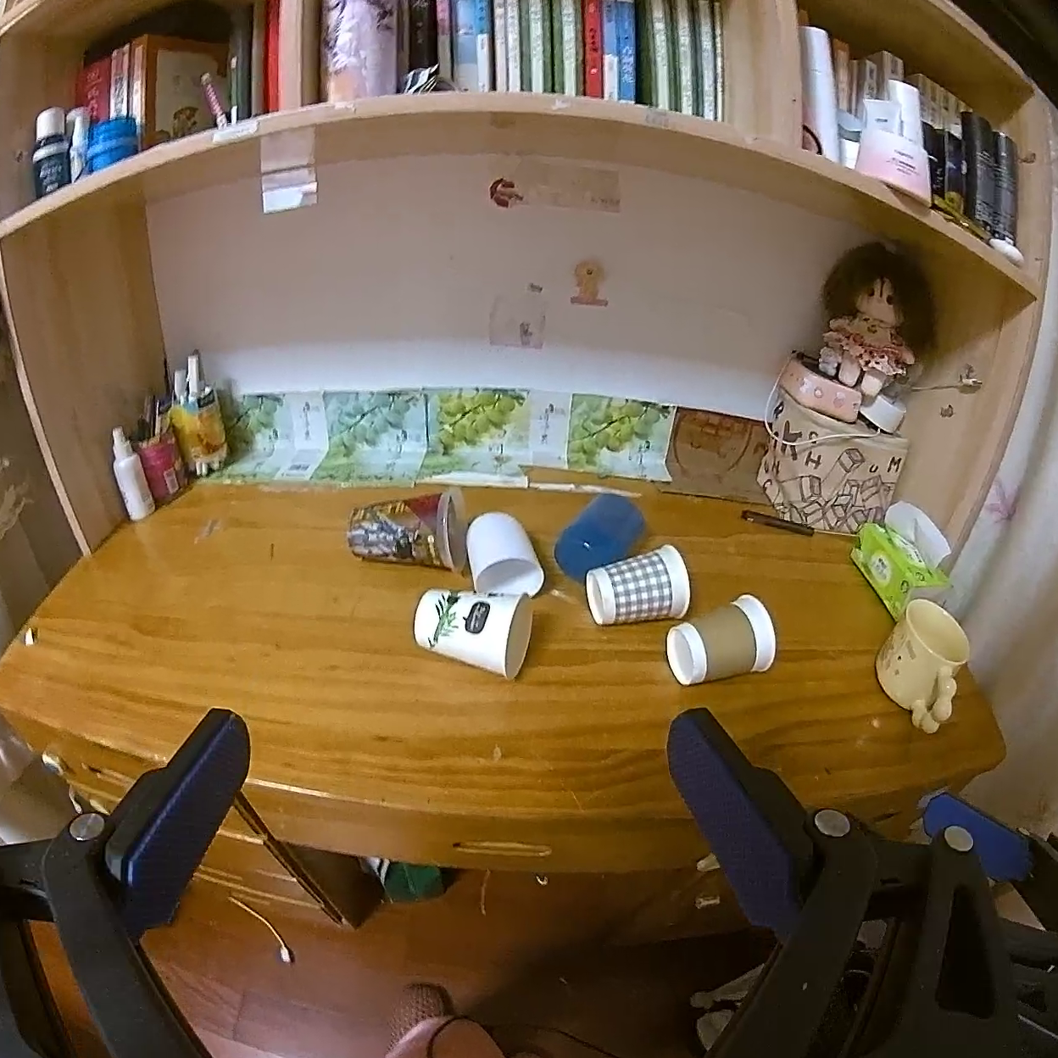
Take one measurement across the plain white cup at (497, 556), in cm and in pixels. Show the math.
True size ~ 6.4 cm
Edges: (469, 561), (535, 550)
Size in the image = sqrt((535 - 469)**2 + (561 - 550)**2) = 67 px
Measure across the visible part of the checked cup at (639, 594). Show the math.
True size ~ 6.3 cm
Edges: (627, 557), (649, 621)
Size in the image = sqrt((649 - 627)**2 + (621 - 557)**2) = 68 px
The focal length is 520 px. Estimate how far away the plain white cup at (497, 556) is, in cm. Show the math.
Distance from the camera = focal length * true size / size in the image = 520 * 6.4 / 67 = 49.7 cm
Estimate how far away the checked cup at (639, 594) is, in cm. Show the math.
Distance from the camera = focal length * true size / size in the image = 520 * 6.3 / 68 = 48.2 cm
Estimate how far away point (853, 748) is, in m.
0.348
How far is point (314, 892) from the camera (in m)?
0.632
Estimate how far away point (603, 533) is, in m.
0.515
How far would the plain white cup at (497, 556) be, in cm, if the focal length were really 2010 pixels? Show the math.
Distance from the camera = focal length * true size / size in the image = 2010 * 6.4 / 67 = 192.0 cm
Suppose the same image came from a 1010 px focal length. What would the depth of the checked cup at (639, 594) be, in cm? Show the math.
Distance from the camera = focal length * true size / size in the image = 1010 * 6.3 / 68 = 93.6 cm
